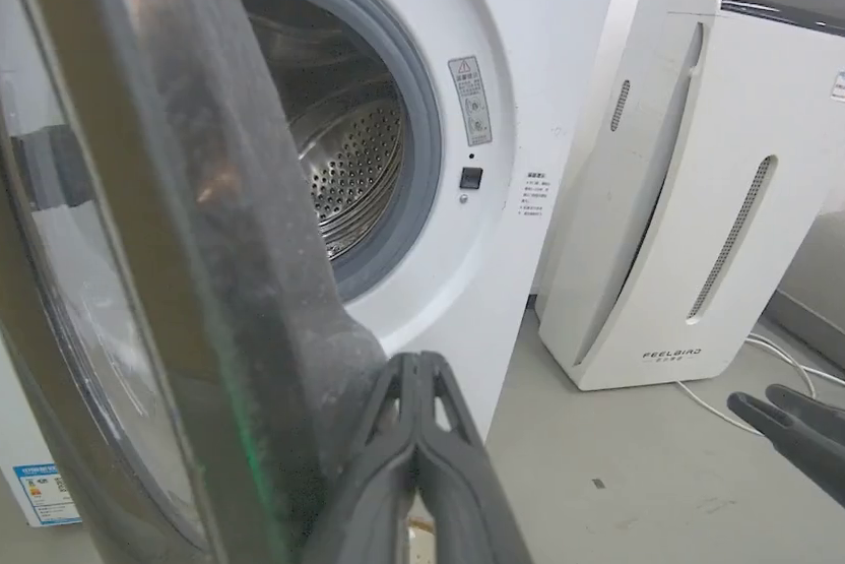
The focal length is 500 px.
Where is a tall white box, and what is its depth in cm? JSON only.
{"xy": [696, 187], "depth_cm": 75.8}
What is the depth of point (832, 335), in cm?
120.8
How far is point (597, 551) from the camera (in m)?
0.727
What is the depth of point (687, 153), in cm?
72.4
